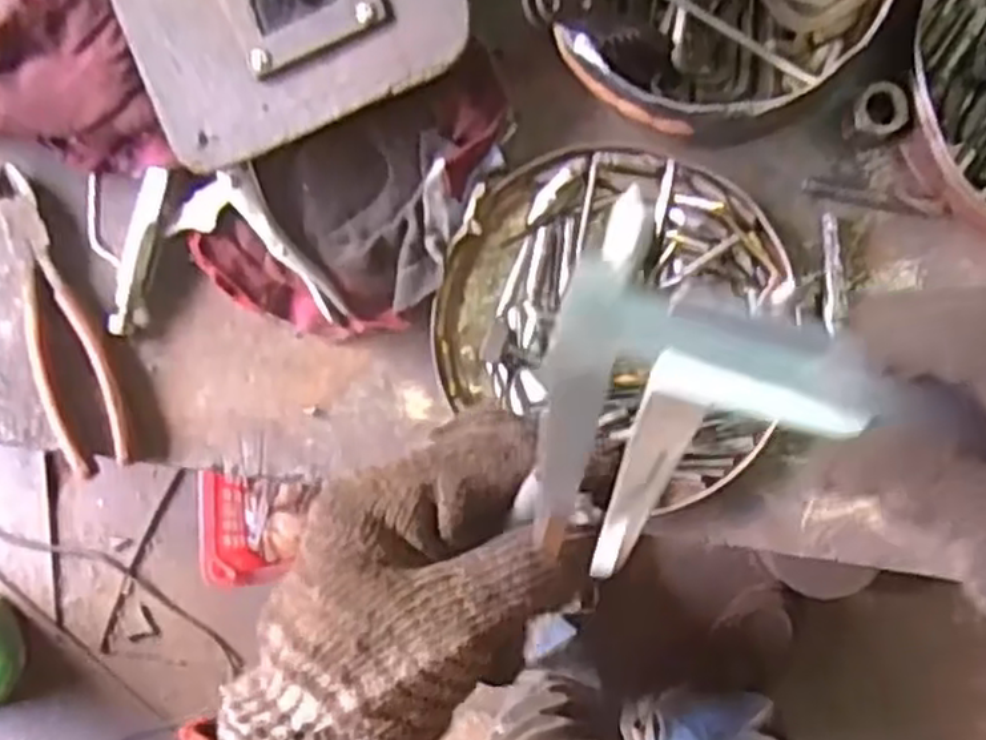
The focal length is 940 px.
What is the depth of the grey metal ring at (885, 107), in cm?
52.7
